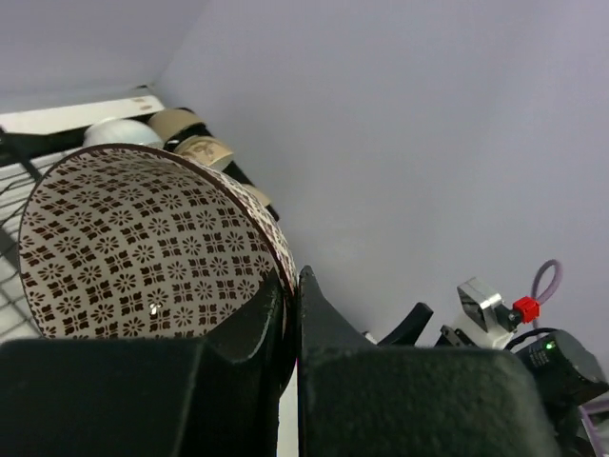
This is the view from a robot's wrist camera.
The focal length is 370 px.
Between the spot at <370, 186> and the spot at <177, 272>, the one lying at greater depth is the spot at <370, 186>.
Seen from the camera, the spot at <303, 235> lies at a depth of 83 centimetres.
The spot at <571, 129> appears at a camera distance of 58 centimetres.
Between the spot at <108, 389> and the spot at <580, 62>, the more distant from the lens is the spot at <580, 62>.
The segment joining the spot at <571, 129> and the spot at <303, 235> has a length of 53 centimetres.
